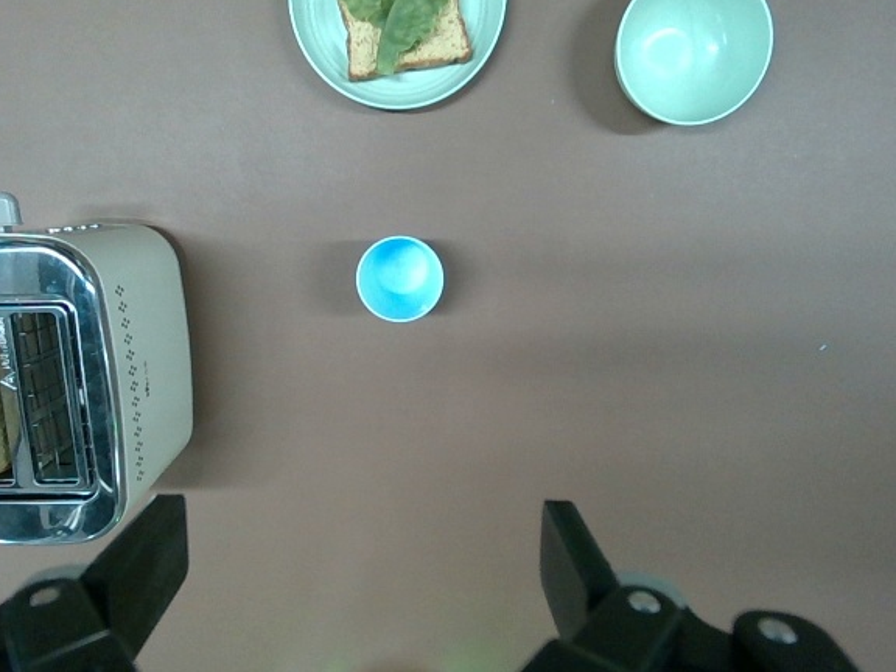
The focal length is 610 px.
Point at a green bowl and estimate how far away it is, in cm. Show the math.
Position in the image: (694, 38)
Opposite edges: (618, 30), (770, 56)
Size in pixels = sqrt((770 - 618)^2 + (56 - 30)^2) = 154 px
Physical size ≈ 13.3 cm
Distance = focal length * physical size / size in pixels = 610 * 13.3 / 154 = 52.7 cm
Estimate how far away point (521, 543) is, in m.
0.67
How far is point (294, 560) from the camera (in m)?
0.68
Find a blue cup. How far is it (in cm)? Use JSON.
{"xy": [400, 271], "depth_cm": 60.9}
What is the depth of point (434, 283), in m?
0.57
